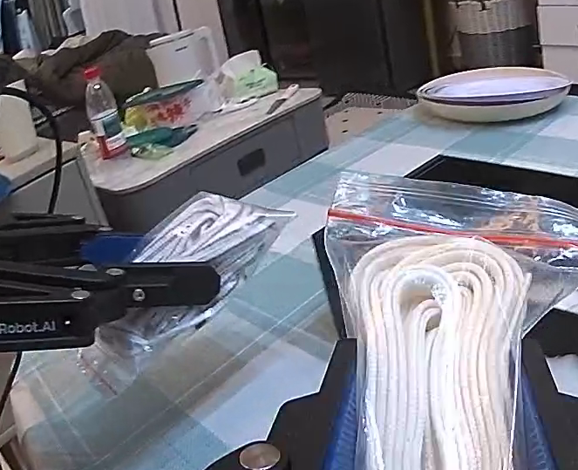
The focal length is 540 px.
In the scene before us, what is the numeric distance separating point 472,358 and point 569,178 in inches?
8.24

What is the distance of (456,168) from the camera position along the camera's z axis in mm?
330

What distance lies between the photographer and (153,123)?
1354 millimetres

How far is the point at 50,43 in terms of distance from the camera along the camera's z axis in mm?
4201

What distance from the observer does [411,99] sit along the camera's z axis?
2345 millimetres

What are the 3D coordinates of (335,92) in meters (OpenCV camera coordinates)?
(0.223, -0.735, 2.716)

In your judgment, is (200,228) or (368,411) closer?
(368,411)

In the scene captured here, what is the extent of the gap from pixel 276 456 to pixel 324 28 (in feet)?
8.84

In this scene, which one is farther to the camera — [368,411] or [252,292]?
[252,292]

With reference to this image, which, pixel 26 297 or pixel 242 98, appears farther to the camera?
pixel 242 98

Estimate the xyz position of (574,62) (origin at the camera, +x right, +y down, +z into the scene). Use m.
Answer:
(1.057, -0.670, 1.748)

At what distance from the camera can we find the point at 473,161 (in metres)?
0.32

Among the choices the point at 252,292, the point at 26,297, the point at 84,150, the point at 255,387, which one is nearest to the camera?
the point at 26,297

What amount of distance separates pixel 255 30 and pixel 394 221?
3214 millimetres

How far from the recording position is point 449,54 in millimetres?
2355

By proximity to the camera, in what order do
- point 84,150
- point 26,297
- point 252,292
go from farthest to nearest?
point 84,150, point 252,292, point 26,297

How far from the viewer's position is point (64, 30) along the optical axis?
3990mm

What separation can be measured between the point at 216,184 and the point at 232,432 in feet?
2.91

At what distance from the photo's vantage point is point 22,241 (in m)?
0.24

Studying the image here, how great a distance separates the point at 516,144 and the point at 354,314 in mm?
456

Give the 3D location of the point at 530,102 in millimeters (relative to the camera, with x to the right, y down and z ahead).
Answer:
(265, -151, 542)

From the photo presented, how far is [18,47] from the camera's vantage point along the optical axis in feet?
13.63

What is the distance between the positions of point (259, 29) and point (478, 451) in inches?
128.07
